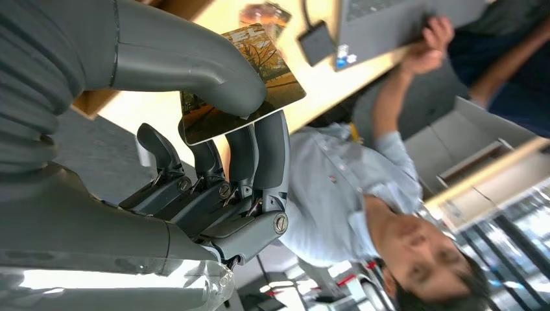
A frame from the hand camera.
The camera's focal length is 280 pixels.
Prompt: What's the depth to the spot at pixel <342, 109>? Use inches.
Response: Estimated at 31in.

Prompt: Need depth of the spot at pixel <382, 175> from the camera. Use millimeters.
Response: I'd say 701mm.

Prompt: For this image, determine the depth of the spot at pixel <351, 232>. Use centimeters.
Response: I'd say 64cm.

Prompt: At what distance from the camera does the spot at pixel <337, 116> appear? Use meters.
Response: The depth is 0.80m.

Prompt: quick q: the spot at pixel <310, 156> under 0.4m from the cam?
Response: No.

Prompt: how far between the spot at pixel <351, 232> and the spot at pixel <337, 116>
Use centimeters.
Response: Best guess: 34cm.

